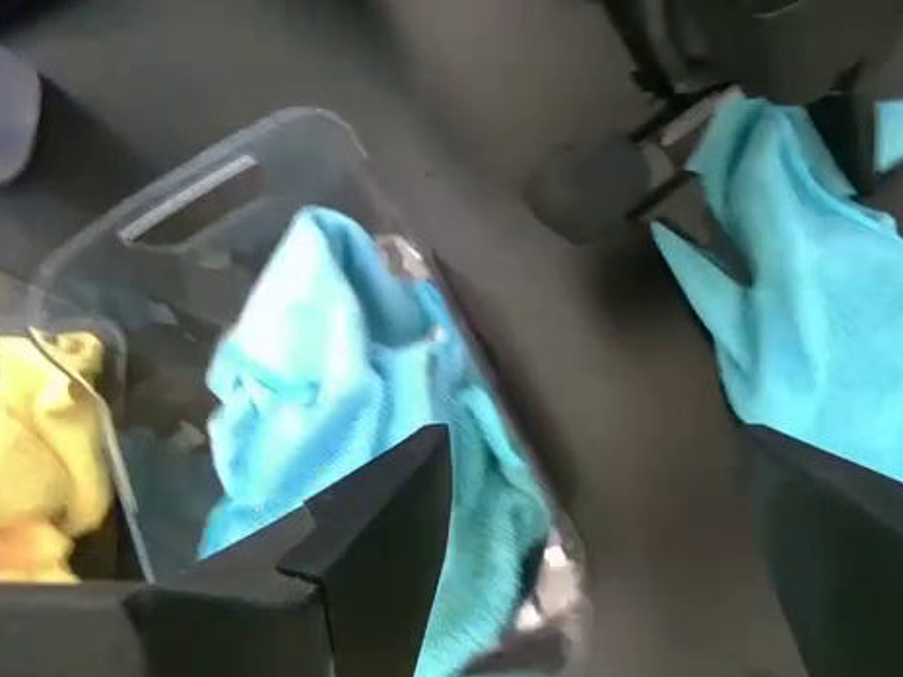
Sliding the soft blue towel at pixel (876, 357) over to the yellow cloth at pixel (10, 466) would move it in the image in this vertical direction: down.
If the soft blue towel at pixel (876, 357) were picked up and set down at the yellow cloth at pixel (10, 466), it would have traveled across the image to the left.
